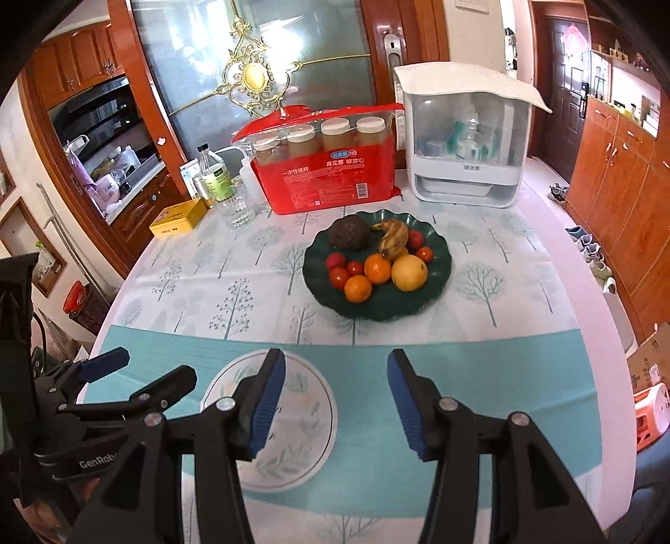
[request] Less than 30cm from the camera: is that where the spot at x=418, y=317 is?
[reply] no
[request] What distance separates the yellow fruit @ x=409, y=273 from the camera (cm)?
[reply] Around 35.0cm.
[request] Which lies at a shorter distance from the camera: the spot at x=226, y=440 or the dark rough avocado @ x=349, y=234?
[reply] The spot at x=226, y=440 is nearer.
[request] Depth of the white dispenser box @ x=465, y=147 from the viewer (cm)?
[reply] Depth: 39.5cm.
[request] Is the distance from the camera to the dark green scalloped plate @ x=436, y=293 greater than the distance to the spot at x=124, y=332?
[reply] no
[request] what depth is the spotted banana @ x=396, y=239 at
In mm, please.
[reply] 348mm from the camera.
